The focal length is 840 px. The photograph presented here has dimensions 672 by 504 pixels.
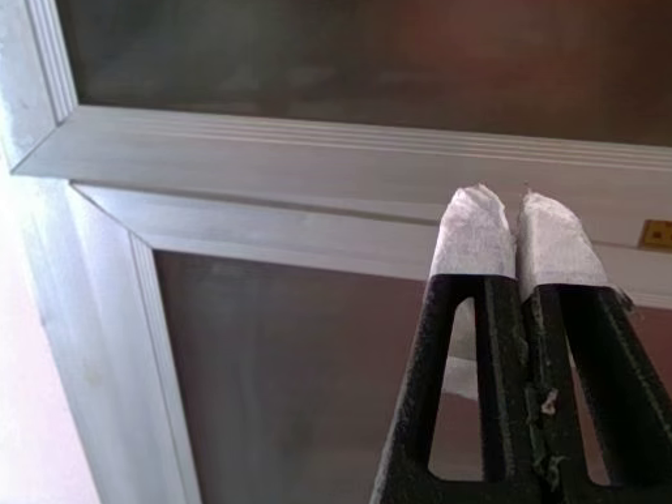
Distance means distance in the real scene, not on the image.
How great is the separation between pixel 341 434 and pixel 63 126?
24.5 centimetres

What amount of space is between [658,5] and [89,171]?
0.27 metres

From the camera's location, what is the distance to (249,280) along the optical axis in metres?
0.45

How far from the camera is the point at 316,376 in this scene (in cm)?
49.8

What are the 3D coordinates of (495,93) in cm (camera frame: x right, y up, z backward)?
(7.4, 7.2, -38.0)

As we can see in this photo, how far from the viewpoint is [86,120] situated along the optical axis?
42.7cm

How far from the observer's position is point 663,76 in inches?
14.00

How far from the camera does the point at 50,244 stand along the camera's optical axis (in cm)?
45.3

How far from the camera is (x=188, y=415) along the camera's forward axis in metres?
0.54

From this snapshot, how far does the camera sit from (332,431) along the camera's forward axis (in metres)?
0.53

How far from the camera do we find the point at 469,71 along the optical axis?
1.231ft

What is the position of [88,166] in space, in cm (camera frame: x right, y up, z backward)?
(-11.5, 4.0, -41.8)

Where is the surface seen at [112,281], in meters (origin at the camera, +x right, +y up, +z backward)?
(-0.115, -0.016, -0.461)

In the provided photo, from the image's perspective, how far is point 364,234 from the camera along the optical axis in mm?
410
